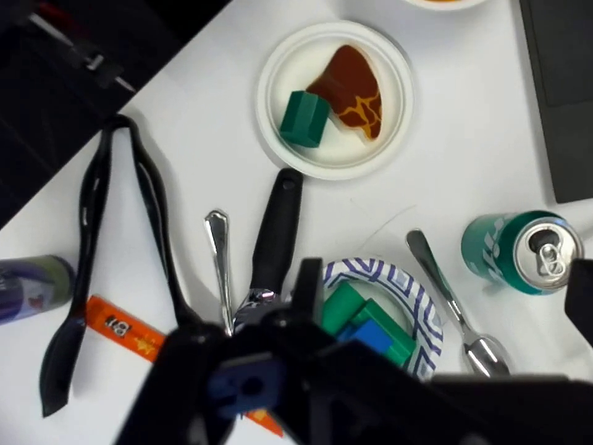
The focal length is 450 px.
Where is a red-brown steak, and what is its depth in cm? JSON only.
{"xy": [348, 77], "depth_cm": 43.0}
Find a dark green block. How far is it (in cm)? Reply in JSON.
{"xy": [305, 118], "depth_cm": 40.2}
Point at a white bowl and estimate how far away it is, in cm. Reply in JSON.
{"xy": [428, 321], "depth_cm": 40.7}
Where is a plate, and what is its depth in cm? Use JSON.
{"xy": [343, 156], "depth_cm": 44.1}
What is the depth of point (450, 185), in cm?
45.1
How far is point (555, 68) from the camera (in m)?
0.445
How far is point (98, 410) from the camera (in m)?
0.424
